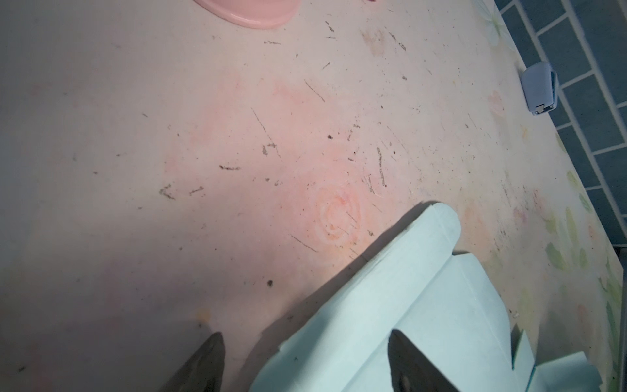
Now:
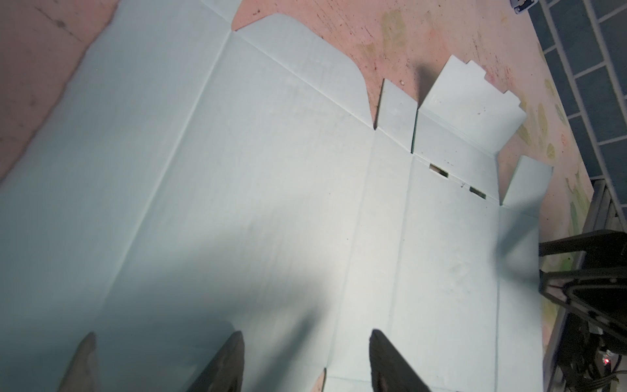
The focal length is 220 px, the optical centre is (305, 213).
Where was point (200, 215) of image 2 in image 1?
out of view
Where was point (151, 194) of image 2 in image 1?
out of view
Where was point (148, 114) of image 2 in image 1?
out of view
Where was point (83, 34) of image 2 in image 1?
out of view
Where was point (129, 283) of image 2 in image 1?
out of view
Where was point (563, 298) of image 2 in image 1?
out of view
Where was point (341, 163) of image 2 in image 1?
out of view
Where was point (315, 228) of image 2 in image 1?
out of view
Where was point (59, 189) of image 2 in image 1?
out of view
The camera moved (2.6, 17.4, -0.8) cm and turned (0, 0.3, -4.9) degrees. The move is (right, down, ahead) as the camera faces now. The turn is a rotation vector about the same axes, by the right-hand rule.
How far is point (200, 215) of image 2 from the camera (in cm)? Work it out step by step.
In image 1: out of view, so can't triangulate
Depth by eye: about 10.0 cm
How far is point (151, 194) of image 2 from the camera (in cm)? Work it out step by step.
In image 1: out of view, so can't triangulate
Depth by eye: about 9.3 cm
